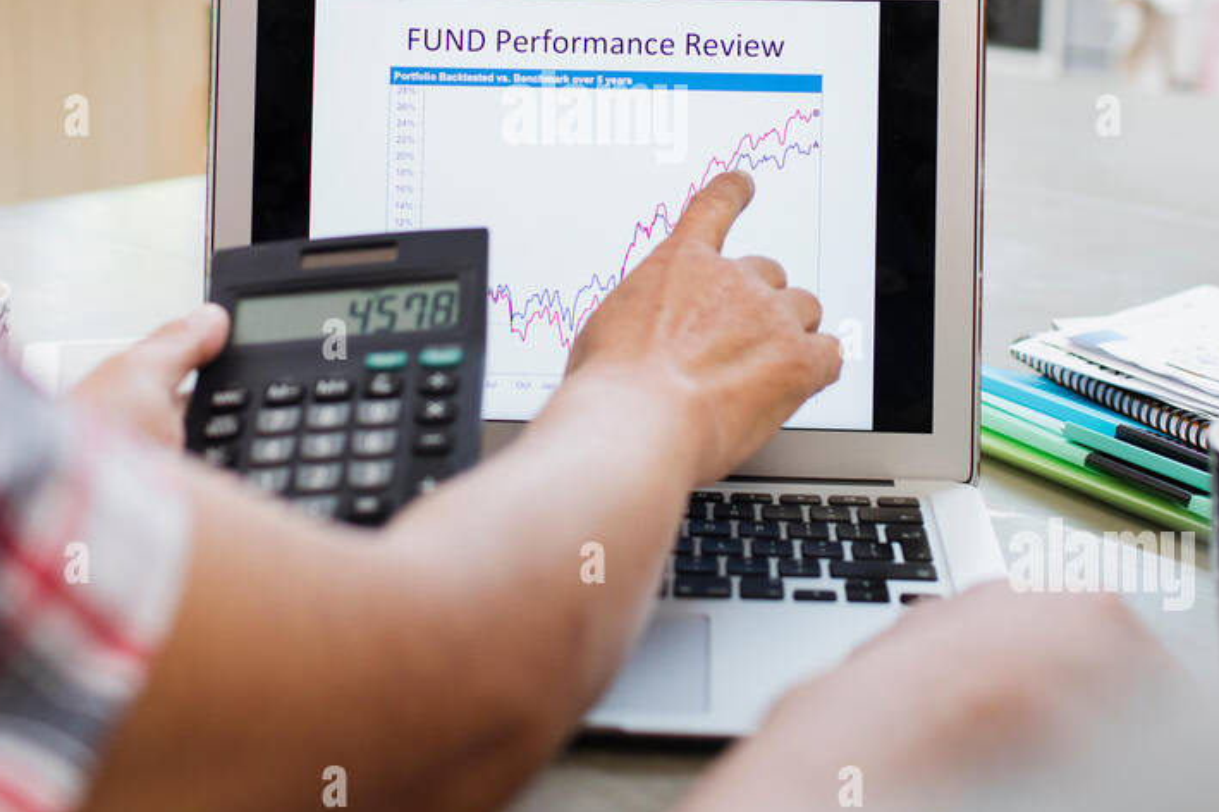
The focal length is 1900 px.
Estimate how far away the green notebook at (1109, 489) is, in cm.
87.1
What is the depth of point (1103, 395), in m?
0.90
